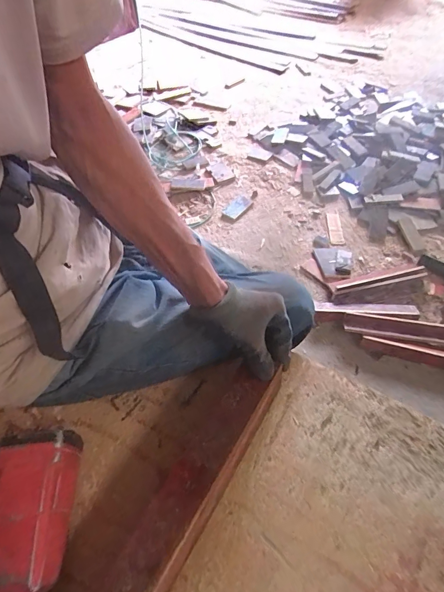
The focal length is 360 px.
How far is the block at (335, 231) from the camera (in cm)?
164.5
